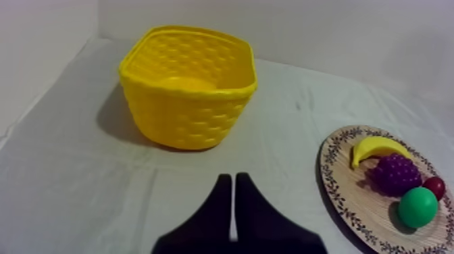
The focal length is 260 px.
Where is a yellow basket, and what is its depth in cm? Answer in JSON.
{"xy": [188, 78], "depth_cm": 53.1}
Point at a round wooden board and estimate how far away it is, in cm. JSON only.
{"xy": [365, 208], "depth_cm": 34.8}
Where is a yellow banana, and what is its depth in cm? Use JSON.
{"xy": [374, 146], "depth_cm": 42.6}
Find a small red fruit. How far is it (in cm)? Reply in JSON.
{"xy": [434, 184], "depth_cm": 35.5}
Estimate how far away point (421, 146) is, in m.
0.516
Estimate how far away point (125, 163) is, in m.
0.347
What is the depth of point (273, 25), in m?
0.629
